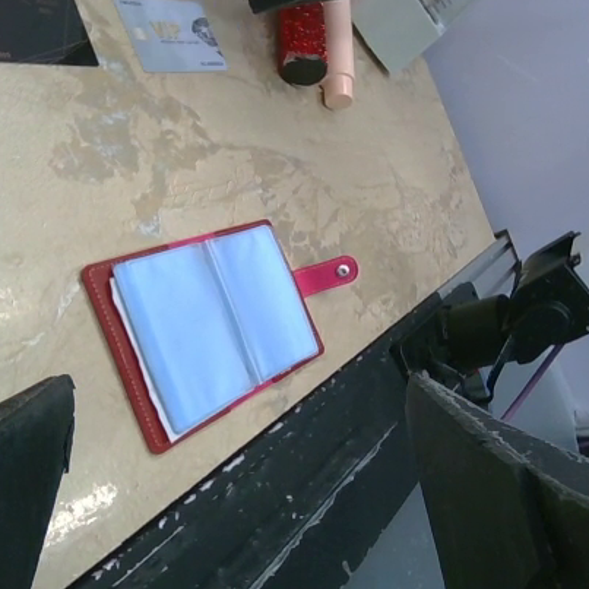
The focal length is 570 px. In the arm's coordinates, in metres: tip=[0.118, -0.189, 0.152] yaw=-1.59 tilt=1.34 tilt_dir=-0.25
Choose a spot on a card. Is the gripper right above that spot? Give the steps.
Card: pixel (2, 16)
Where the gripper would land: (12, 443)
Offset right in the picture ≈ -0.044 m
Offset up in the picture ≈ 0.212 m
Picture right, in the arm's axes = (cos(yaw), sin(yaw)) = (cos(-1.59), sin(-1.59)) = (-0.019, -1.000)
Picture up, in the arm's axes = (-sin(yaw), cos(yaw)) = (1.000, -0.019)
Move = offset right × picture right + offset up × picture up = -0.044 × (-0.019, -1.000) + 0.212 × (1.000, -0.019) = (0.213, 0.040) m
Target = tip + move = (0.118, -0.189) + (0.213, 0.040) = (0.331, -0.149) m
Length of the move = √(0.213² + 0.040²) = 0.217 m
Lined up (within 0.02 m)? 0.217 ≥ 0.02, so no
